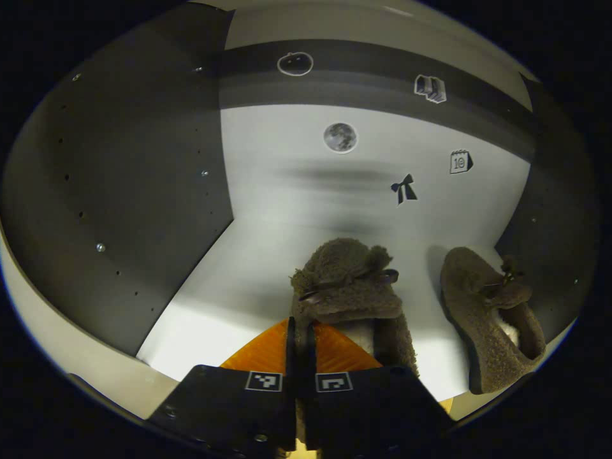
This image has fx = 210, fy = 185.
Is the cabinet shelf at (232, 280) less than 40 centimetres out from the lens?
Yep
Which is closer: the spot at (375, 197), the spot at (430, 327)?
The spot at (430, 327)
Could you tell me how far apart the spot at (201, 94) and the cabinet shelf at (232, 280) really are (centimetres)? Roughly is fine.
Approx. 26 centimetres
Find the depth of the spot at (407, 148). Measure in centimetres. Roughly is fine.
Approx. 23 centimetres
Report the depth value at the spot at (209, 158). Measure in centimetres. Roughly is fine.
Approx. 22 centimetres
